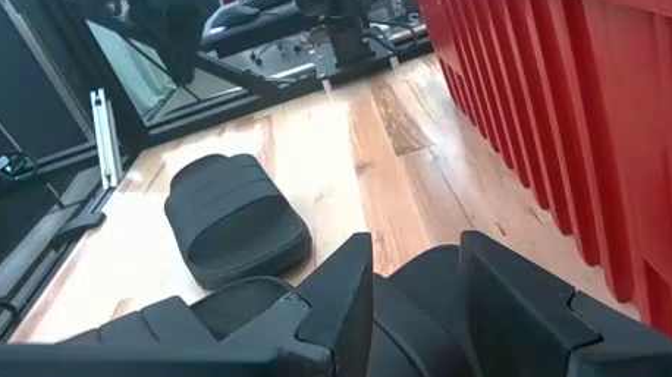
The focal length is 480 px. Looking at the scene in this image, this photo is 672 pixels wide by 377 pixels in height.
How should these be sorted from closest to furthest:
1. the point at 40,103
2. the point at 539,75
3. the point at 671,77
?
the point at 671,77
the point at 539,75
the point at 40,103

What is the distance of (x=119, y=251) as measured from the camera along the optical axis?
50.3cm

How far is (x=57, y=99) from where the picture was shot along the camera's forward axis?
3.143 m

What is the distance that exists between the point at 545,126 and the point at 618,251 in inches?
2.96

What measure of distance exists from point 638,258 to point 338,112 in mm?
475

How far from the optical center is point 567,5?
16.3 centimetres

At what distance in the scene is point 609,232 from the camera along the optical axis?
220mm

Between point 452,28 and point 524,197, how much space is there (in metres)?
0.147

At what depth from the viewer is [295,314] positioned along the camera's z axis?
0.068 metres

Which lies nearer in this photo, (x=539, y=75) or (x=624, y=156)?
(x=624, y=156)

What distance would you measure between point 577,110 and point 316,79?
22.55 inches

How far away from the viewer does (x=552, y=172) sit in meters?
0.278

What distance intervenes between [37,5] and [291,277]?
0.548 m

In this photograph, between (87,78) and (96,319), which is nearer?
(96,319)

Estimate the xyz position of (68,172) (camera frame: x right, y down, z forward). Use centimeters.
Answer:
(-42.2, -2.7, 78.6)

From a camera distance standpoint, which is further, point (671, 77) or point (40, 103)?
point (40, 103)

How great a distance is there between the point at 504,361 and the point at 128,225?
0.537 metres

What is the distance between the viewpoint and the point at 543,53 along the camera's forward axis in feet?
0.705

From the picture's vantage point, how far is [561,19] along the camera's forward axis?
17.3 cm

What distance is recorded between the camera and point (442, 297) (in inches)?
10.13

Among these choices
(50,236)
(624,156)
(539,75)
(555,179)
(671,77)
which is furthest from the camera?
(50,236)

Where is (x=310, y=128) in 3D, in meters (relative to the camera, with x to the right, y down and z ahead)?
(-0.032, -0.078, 0.619)

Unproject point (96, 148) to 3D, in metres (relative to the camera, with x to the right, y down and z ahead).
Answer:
(-0.381, -0.064, 0.789)
